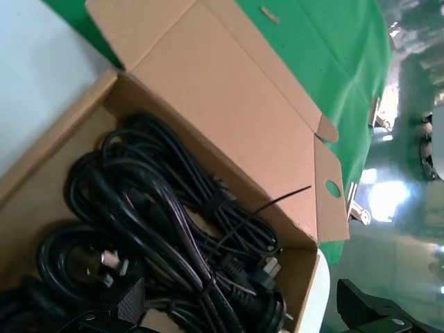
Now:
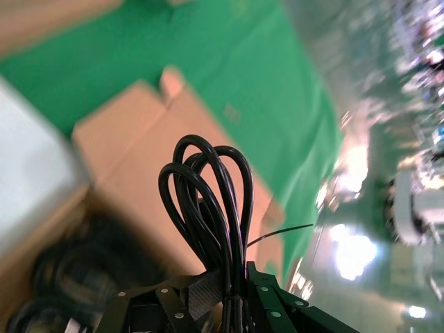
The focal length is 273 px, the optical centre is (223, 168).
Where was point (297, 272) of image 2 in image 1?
[353, 199]
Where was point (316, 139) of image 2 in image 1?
[365, 50]
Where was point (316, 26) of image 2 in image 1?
out of view
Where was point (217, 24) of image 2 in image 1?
out of view
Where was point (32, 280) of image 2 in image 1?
[67, 198]
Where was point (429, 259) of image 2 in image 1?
out of view
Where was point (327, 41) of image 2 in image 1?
out of view
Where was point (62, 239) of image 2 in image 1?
[93, 151]
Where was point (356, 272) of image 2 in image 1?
[389, 213]
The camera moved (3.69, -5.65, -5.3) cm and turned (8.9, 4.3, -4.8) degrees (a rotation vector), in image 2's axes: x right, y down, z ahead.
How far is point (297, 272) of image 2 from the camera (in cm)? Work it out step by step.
In image 1: (353, 199)
Lens distortion: small
With the camera's turn undone = (353, 199) rotated by (-8.9, -4.3, 4.8) degrees = (328, 251)
Disparity in x = 328 - 297 = 31 px
Pixels from centre = 328 - 223 = 105 px
Depth = (focal length * move right - pixels from centre * move ahead) / disparity = (273 * 3.69 - 105 * (-5.3)) / 31 = (1007.37 - (-556.5)) / 31 = 1563.87 / 31 = 50.4 cm
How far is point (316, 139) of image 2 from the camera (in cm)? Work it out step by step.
In image 1: (365, 50)
Lens distortion: small
With the camera's turn undone = (365, 50) rotated by (-8.9, -4.3, 4.8) degrees = (341, 111)
Disparity in y = 111 - 139 = -28 px
Pixels from centre = 111 - 168 = -57 px
Depth = (focal length * move down - pixels from centre * move ahead) / disparity = (273 * (-5.65) - (-57) * (-5.3)) / (-28) = (-1542.45 - 302.1) / (-28) = -1844.55 / (-28) = 65.9 cm
